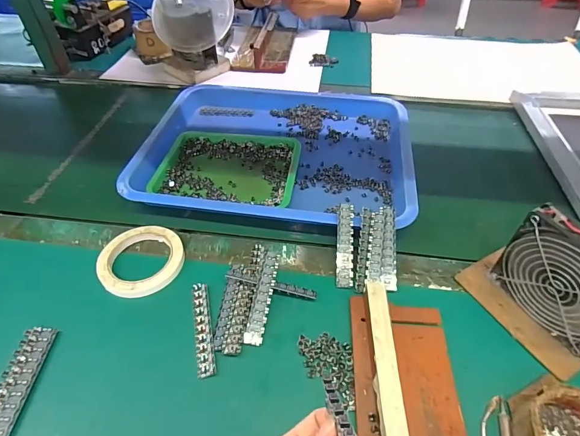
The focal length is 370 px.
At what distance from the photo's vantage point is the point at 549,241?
0.363m

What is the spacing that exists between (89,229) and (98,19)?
0.648 meters

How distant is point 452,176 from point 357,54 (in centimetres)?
44.1

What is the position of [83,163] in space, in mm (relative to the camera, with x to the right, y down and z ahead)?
(-351, -93, 619)

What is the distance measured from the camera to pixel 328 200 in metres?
0.553

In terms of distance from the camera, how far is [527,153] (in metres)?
0.638

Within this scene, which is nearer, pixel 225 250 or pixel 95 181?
pixel 225 250

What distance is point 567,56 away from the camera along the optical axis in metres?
0.838

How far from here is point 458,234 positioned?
20.90 inches

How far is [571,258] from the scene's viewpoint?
350 mm

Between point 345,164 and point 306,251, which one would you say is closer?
point 306,251

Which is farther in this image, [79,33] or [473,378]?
[79,33]

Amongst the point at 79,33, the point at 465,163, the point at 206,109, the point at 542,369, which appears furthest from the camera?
the point at 79,33

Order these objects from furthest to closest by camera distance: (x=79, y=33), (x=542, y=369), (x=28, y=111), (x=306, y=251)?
1. (x=28, y=111)
2. (x=79, y=33)
3. (x=306, y=251)
4. (x=542, y=369)

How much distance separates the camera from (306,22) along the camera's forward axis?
1054 millimetres

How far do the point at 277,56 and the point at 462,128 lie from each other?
45.1cm

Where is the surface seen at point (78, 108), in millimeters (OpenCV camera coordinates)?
(-486, -251, 835)

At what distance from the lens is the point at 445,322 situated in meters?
0.419

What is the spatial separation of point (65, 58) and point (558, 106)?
1073mm

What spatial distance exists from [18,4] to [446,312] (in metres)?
0.947

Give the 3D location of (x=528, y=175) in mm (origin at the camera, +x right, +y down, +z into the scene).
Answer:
(395, -71, 604)

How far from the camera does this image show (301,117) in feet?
2.326

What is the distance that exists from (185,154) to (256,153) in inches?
4.77
